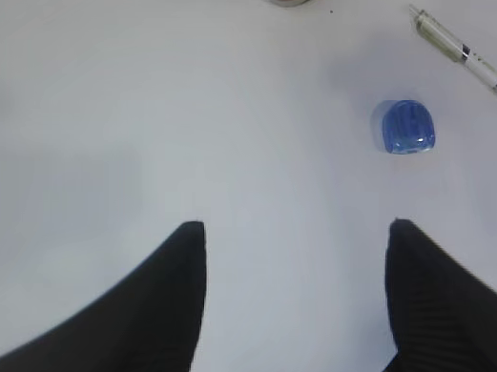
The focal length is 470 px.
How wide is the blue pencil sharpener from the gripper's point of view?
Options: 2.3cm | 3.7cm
3.7cm
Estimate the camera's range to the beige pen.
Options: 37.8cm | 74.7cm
37.8cm
